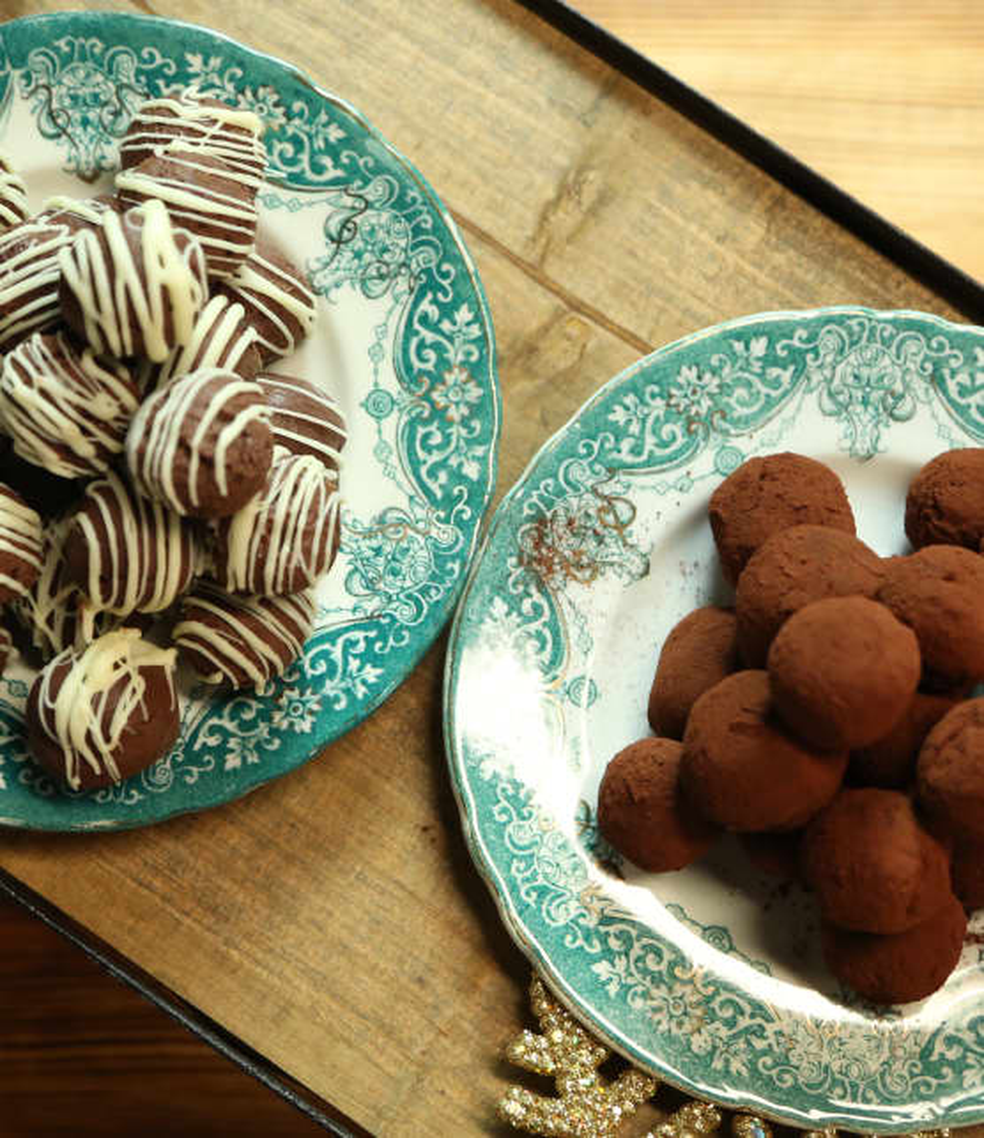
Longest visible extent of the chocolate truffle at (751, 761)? 2.9 centimeters
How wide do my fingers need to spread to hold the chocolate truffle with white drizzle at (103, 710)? 3.3 centimeters
